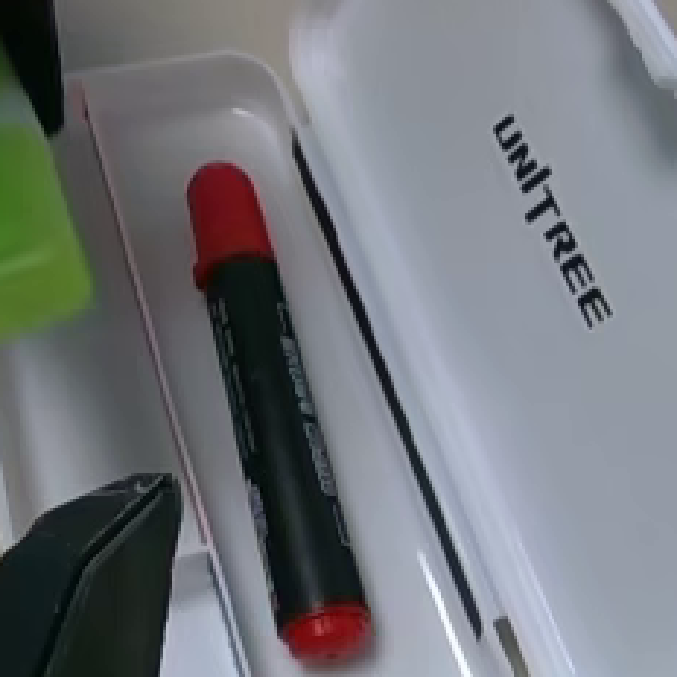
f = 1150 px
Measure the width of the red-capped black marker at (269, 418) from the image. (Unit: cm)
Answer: around 1.6 cm
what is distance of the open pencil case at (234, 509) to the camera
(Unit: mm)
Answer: around 232 mm
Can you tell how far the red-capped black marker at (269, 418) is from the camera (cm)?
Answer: around 23.4 cm
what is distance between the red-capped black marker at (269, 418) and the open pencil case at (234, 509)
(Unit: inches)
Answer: around 0.8 in
